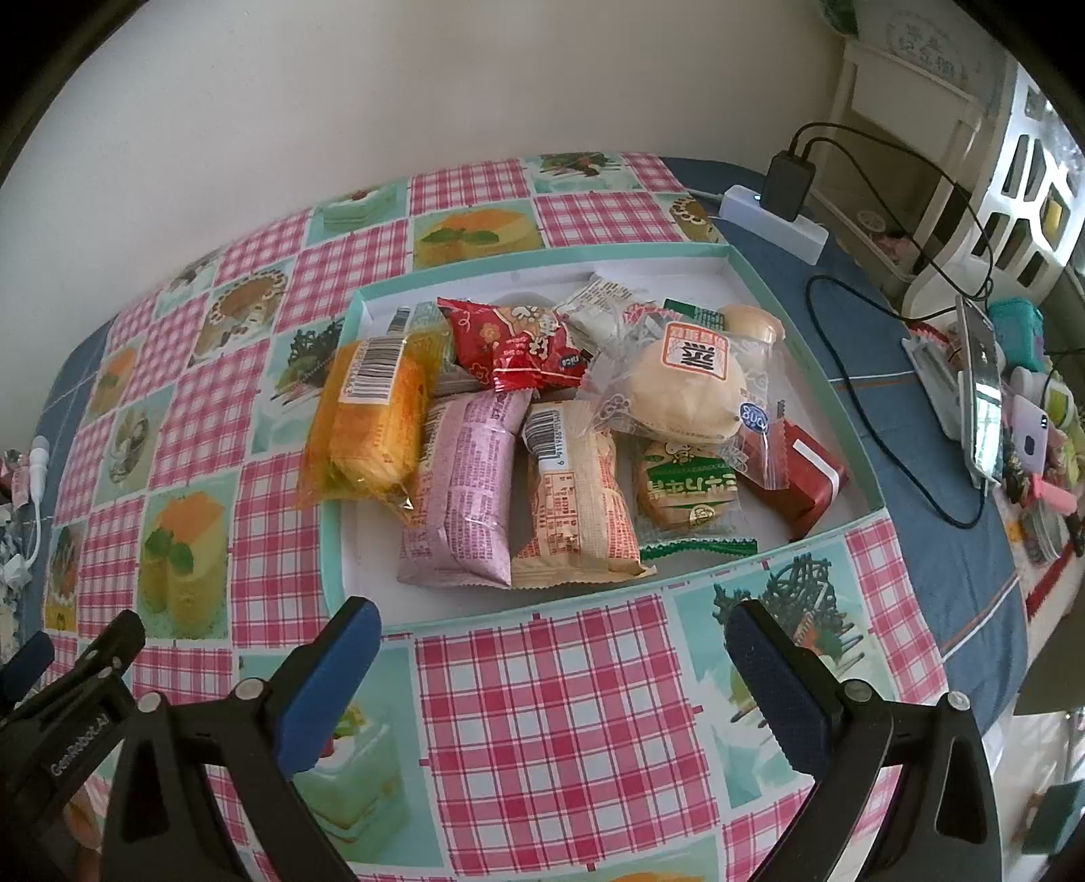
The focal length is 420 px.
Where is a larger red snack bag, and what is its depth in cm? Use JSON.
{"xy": [514, 347], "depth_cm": 18.9}
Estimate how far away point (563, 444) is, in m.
0.178
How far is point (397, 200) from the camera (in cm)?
34.0
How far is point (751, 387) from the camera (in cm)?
16.2
